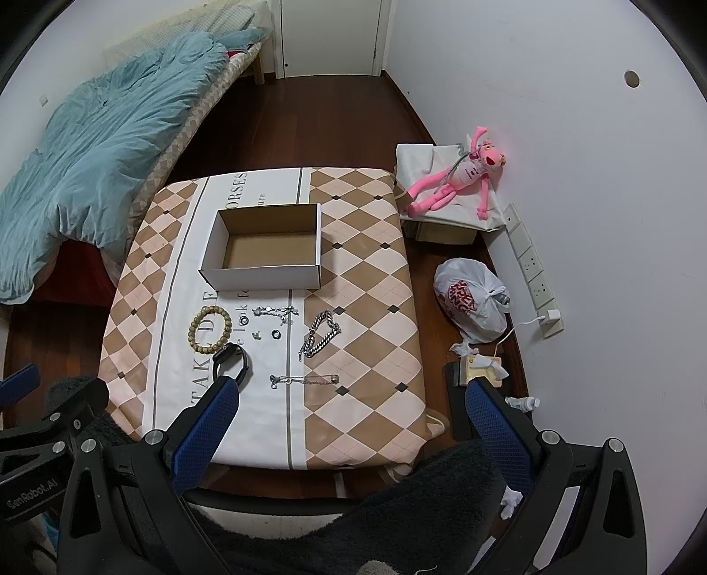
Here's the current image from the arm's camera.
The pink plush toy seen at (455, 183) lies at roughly 864 mm from the camera.
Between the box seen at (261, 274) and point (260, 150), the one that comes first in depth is the box seen at (261, 274).
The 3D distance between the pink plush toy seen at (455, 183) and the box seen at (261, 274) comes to 797 mm.
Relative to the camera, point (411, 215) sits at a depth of 800 mm.
